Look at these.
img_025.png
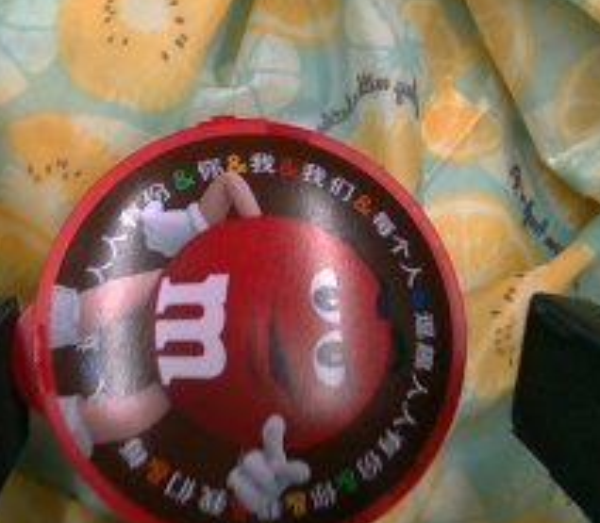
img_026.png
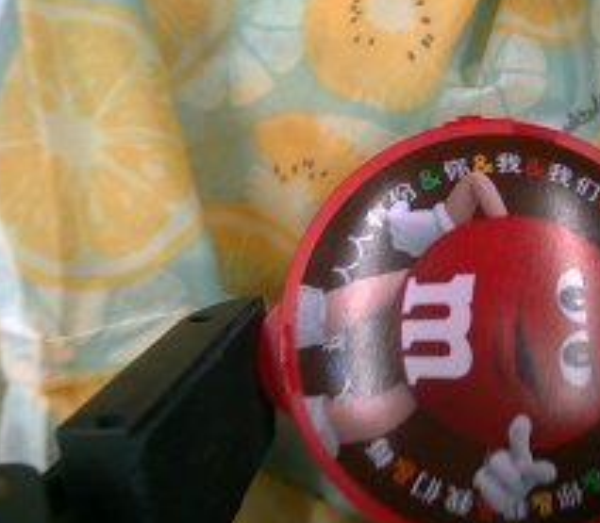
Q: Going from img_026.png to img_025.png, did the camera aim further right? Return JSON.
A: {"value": "yes"}
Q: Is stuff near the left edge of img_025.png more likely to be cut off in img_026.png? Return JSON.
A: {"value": "no"}
